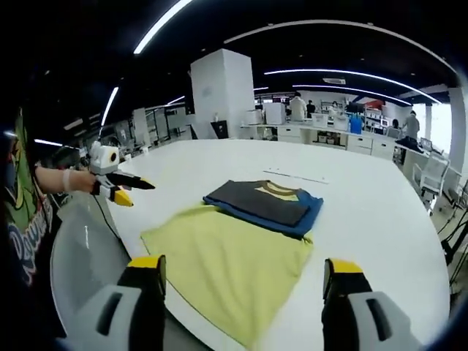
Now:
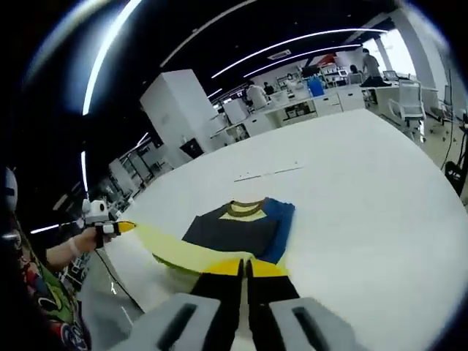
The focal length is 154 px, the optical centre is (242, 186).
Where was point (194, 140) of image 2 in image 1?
[225, 122]
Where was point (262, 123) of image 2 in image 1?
[294, 135]
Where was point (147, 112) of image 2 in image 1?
[192, 78]
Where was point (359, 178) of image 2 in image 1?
[373, 209]
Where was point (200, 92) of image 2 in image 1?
[249, 82]
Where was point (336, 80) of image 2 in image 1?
[375, 126]
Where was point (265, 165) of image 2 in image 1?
[295, 169]
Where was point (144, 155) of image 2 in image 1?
[170, 116]
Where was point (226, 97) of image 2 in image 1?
[268, 97]
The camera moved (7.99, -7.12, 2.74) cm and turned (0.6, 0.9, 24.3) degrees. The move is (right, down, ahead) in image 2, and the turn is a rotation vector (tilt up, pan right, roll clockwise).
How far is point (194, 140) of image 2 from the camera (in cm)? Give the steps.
Same point in image 1: (225, 122)
Lens distortion: small
Without the rotation = (225, 122) rotated by (-0.6, -0.9, -24.3) degrees = (198, 137)
Disparity in x = 198 − 194 = 4 px, too small to triangulate
Depth ≈ 275.0 cm
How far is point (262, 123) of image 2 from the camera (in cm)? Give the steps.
Same point in image 1: (294, 135)
Lens distortion: small
Without the rotation = (294, 135) rotated by (-0.6, -0.9, -24.3) degrees = (266, 121)
Disparity in x = 266 − 262 = 4 px, too small to triangulate
Depth ≈ 230.5 cm
